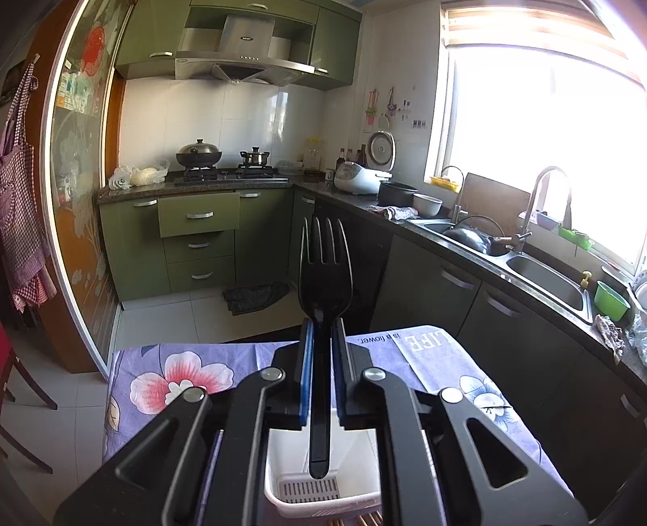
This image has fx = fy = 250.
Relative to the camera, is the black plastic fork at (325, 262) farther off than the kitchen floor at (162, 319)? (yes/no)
no

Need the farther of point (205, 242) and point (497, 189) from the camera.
point (205, 242)

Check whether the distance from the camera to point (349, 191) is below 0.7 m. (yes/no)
no

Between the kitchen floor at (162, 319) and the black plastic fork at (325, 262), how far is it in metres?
1.65

